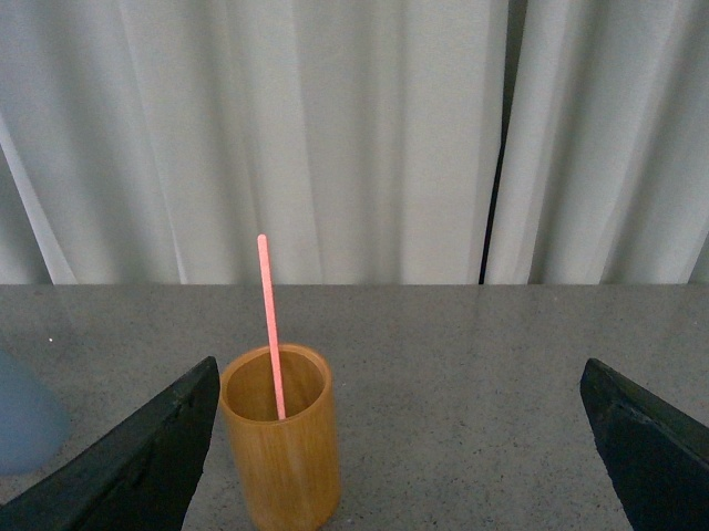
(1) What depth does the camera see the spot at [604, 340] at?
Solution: 53.7 centimeters.
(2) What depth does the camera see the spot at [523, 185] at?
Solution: 57.5 centimeters.
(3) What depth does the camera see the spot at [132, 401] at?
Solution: 46.3 centimeters.
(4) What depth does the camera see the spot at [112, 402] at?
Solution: 46.2 centimeters.
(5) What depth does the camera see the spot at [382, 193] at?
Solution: 61.1 centimeters.
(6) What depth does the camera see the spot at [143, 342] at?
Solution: 54.8 centimeters.
